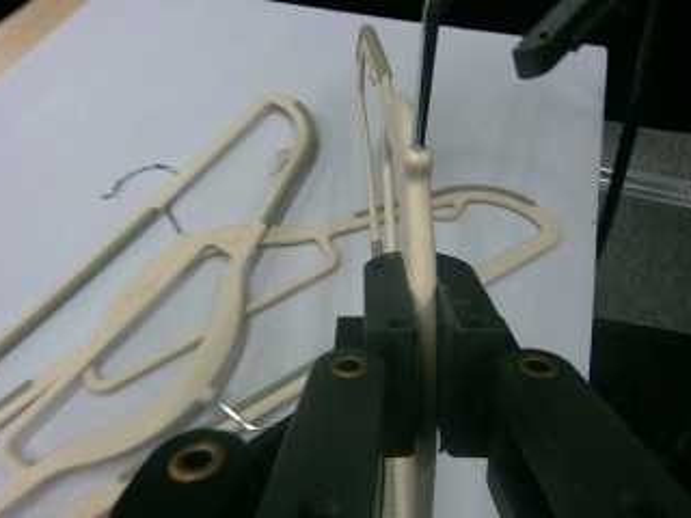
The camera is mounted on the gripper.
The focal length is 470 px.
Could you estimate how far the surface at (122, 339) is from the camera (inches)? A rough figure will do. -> approx. 11 in
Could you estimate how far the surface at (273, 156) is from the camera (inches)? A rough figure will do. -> approx. 14 in
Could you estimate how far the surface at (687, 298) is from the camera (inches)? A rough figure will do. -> approx. 35 in
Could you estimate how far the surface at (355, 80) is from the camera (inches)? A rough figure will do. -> approx. 15 in
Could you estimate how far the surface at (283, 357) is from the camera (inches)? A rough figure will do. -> approx. 10 in
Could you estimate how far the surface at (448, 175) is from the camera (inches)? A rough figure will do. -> approx. 13 in
